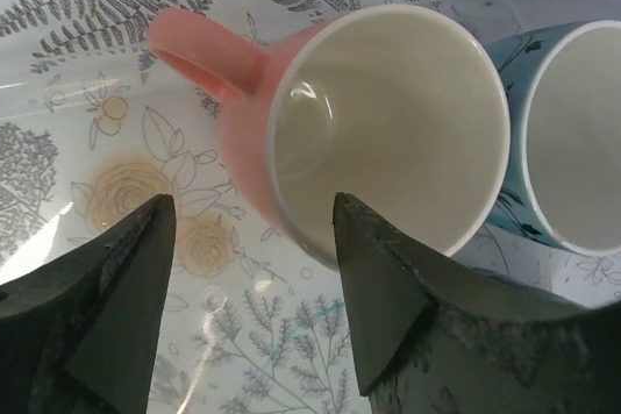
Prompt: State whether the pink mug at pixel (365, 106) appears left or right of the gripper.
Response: right

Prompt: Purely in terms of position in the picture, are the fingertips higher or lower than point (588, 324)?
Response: higher

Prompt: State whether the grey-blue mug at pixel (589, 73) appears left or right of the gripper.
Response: right

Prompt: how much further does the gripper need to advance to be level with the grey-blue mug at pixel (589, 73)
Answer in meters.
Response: 0.06

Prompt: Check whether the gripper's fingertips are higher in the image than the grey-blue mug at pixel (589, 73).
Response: no

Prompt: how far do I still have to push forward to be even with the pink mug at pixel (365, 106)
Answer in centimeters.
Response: 7

